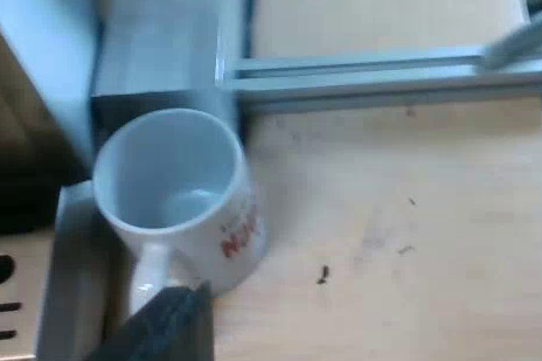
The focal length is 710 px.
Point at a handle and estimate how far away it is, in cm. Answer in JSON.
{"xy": [162, 268], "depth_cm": 38.0}
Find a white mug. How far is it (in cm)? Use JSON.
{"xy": [173, 184], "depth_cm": 44.9}
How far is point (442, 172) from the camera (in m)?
0.498
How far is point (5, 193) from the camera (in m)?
0.433
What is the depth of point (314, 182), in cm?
49.6
